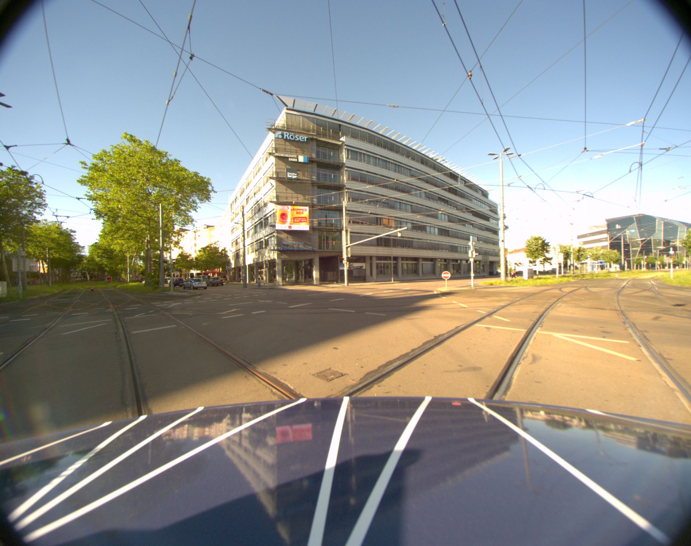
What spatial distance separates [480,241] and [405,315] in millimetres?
64304

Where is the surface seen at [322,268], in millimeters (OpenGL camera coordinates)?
(-4128, 1299, -41722)

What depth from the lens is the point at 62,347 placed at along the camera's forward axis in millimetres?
6052

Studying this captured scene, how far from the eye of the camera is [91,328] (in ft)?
27.1

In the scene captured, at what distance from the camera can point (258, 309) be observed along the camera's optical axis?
39.2 feet

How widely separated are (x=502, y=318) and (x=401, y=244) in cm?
3436

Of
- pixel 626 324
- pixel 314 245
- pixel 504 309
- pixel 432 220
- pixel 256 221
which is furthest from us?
pixel 432 220

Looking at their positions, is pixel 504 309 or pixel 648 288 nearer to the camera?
pixel 504 309

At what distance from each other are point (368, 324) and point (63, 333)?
384 inches

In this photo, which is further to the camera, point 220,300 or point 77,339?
point 220,300

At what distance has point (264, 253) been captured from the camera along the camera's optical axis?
39.0m

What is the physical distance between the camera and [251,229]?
46.3 m

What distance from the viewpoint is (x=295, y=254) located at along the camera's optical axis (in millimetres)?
34297

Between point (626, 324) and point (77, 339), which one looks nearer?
point (77, 339)

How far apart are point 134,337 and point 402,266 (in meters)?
39.4

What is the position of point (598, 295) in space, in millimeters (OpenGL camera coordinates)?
(16487, -1292, -15876)

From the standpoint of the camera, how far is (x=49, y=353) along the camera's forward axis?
5658mm

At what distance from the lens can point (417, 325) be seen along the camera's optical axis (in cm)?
780

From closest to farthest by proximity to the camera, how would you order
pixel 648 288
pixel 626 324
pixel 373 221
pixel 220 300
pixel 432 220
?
pixel 626 324 < pixel 220 300 < pixel 648 288 < pixel 373 221 < pixel 432 220

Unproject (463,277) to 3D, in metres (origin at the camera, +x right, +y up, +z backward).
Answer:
(27.83, -0.35, -57.73)

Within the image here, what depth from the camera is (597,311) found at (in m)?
9.76

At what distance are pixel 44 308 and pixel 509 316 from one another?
82.1 ft

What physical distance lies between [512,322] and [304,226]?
28.9m
